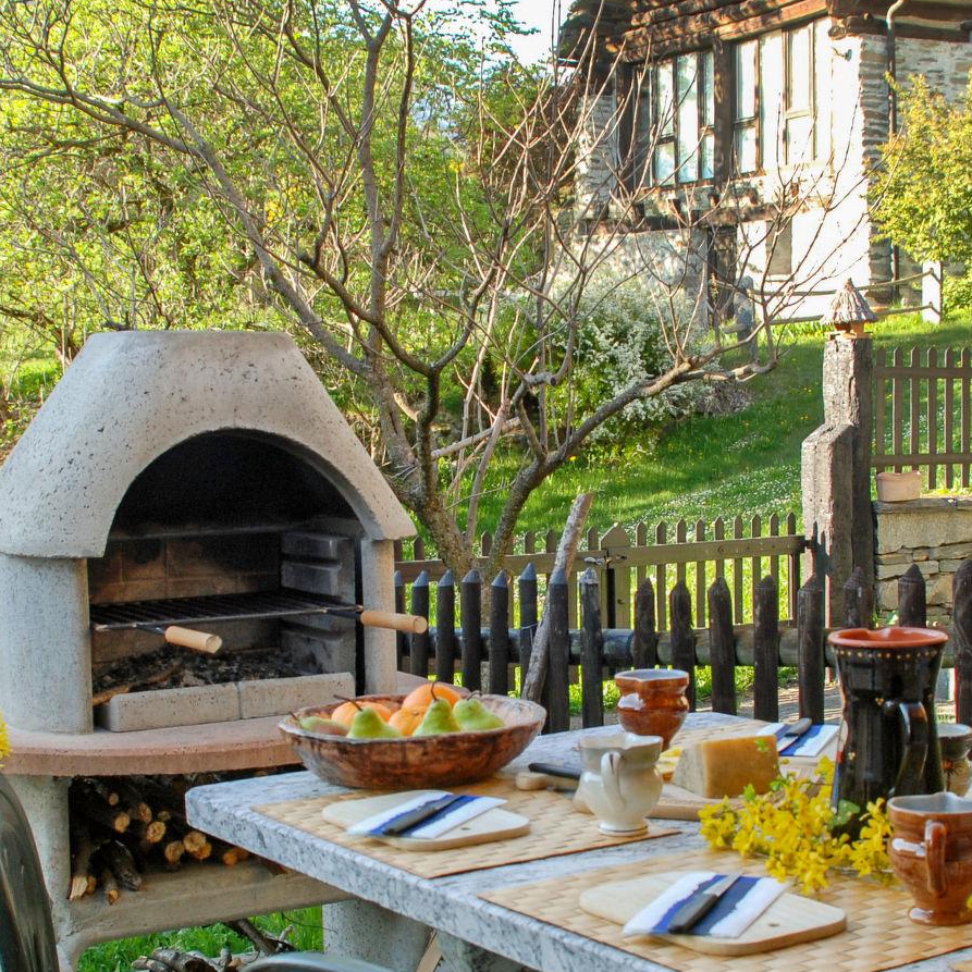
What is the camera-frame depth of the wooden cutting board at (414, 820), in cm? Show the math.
Edge pixels: (326, 818), (526, 818)
True span across the view: about 29.8 cm
Apparent span = 526 - 326 = 200 px
Focal length: about 1700 px
Distance from the camera = focal length * true span / apparent span = 1700 * 29.8 / 200 = 253.3 cm
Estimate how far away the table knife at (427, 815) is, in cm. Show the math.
Edge pixels: (370, 830), (473, 801)
True span across the view: about 16.2 cm
Apparent span = sqrt((473 - 370)^2 + (830 - 801)^2) = 107 px
Distance from the camera = focal length * true span / apparent span = 1700 * 16.2 / 107 = 257.4 cm
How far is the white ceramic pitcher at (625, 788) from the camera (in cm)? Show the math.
Edge pixels: (619, 730), (619, 834)
True span across the view: about 15.1 cm
Apparent span = 834 - 730 = 104 px
Distance from the camera = focal length * true span / apparent span = 1700 * 15.1 / 104 = 246.8 cm
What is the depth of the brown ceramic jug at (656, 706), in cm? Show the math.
Edge pixels: (663, 667), (663, 745)
True span across the view: about 12.8 cm
Apparent span = 745 - 667 = 78 px
Distance from the camera = focal length * true span / apparent span = 1700 * 12.8 / 78 = 279.0 cm
